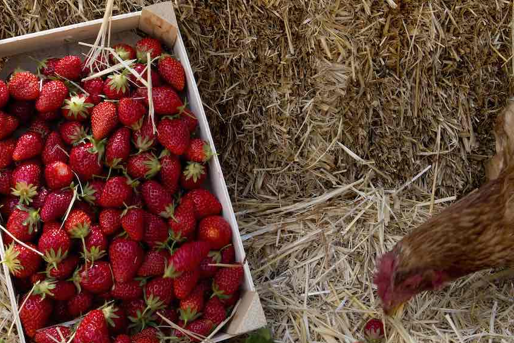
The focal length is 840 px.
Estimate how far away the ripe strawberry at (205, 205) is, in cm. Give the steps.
Opposite edges: (195, 189), (210, 215)
True size ≈ 3.3 cm
Size in pixels = √((210 - 195)² + (215 - 189)²) = 30 px
Distance from the camera = focal length × true size / size in pixels = 840 × 3.3 / 30 = 92.4 cm
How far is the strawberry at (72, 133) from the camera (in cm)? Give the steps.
Opposite edges: (60, 133), (86, 133)
True size ≈ 2.7 cm
Size in pixels = 86 - 60 = 26 px
Distance from the camera = focal length × true size / size in pixels = 840 × 2.7 / 26 = 87.2 cm
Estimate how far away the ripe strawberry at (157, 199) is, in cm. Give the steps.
Opposite edges: (149, 180), (166, 218)
True size ≈ 4.2 cm
Size in pixels = √((166 - 149)² + (218 - 180)²) = 42 px
Distance from the camera = focal length × true size / size in pixels = 840 × 4.2 / 42 = 84.0 cm
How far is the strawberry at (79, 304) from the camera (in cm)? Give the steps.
Opposite edges: (69, 314), (92, 296)
True size ≈ 3.0 cm
Size in pixels = √((92 - 69)² + (314 - 296)²) = 29 px
Distance from the camera = focal length × true size / size in pixels = 840 × 3.0 / 29 = 86.9 cm
